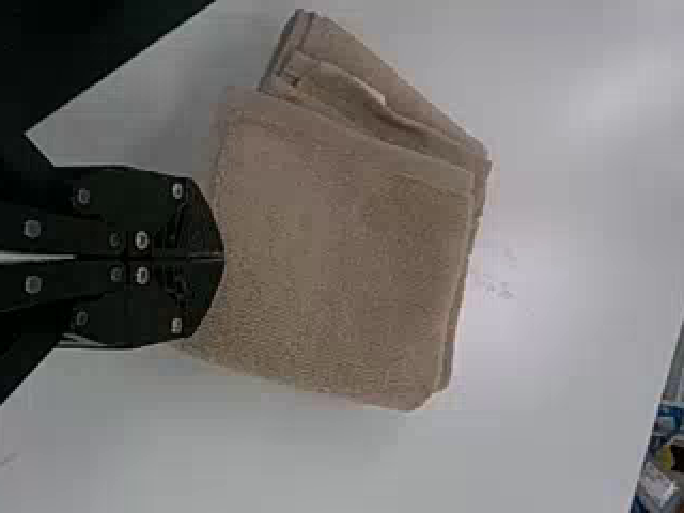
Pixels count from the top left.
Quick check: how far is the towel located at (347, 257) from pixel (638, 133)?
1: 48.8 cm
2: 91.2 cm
1
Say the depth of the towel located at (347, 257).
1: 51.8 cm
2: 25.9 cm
2
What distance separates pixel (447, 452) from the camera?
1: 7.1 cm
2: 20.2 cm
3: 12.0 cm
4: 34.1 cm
4
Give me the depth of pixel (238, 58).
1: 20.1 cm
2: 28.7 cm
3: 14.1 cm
2
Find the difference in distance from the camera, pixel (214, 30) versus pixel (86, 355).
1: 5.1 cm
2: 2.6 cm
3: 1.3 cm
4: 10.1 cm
1
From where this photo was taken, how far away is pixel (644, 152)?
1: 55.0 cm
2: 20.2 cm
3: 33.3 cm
1
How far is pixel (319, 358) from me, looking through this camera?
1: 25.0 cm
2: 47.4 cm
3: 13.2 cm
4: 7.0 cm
1
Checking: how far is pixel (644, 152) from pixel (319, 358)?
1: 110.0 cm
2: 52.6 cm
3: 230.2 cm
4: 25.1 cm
2
